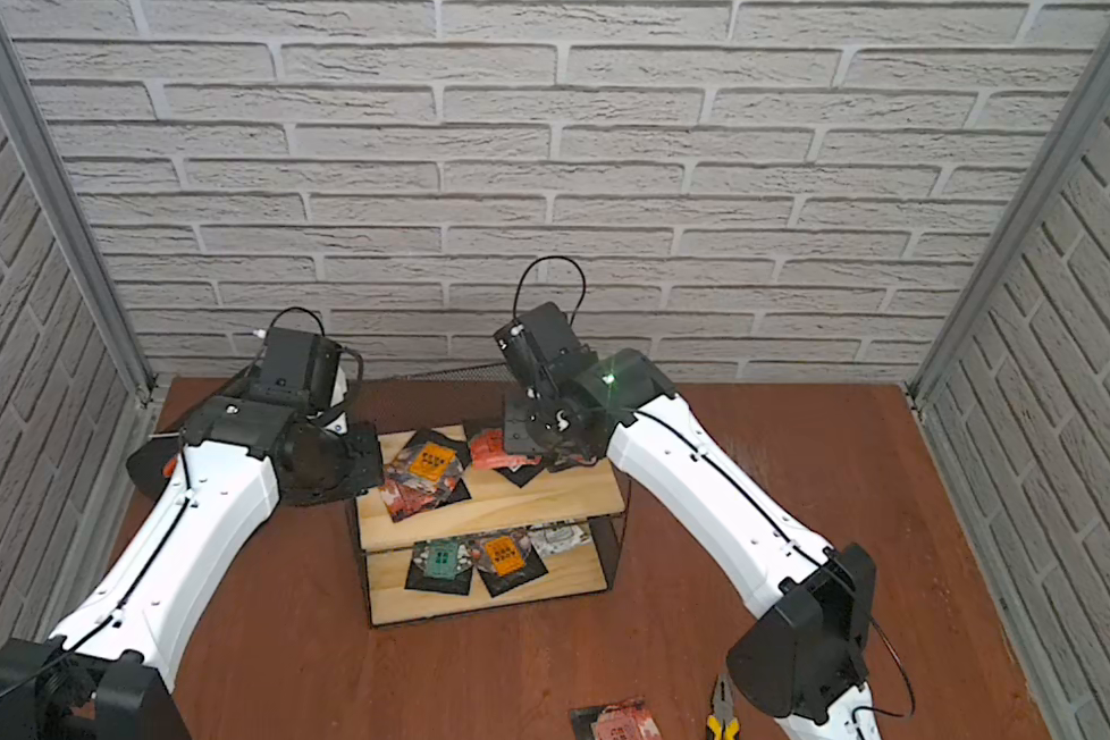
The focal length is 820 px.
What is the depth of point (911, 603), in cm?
100.8
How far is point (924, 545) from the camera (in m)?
1.06
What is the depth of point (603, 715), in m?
0.91
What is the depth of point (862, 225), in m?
1.06
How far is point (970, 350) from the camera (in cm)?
116.0
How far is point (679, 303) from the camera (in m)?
1.16
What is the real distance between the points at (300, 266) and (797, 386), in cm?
74.6
